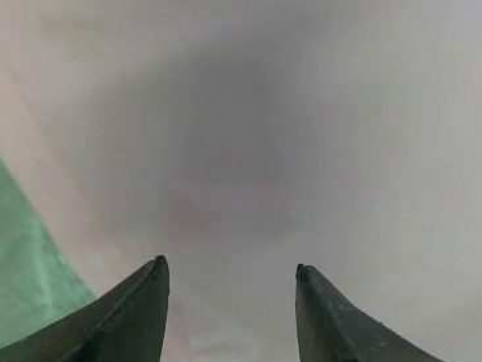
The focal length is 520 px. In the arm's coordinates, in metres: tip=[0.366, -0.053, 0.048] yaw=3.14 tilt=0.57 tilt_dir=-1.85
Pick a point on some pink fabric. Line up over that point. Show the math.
Pink fabric: pixel (404, 92)
Spot straight below the gripper: (217, 227)
Offset right in the picture ≈ 0.066 m
Offset up in the picture ≈ 0.047 m
Picture right, in the arm's axes = (cos(yaw), sin(yaw)) = (cos(3.14), sin(3.14)) = (-1.000, 0.002)
Picture up, in the arm's axes = (-sin(yaw), cos(yaw)) = (-0.002, -1.000)
Move = offset right * picture right + offset up * picture up = 0.066 * (-1.000, 0.002) + 0.047 * (-0.002, -1.000) = (-0.066, -0.047) m
Goal = tip + move = (0.366, -0.053) + (-0.066, -0.047) = (0.300, -0.100) m
Length of the move = sqrt((-0.066)^2 + (-0.047)^2) = 0.081 m
Already lined up (within 0.02 m)? 0.081 >= 0.02, so no
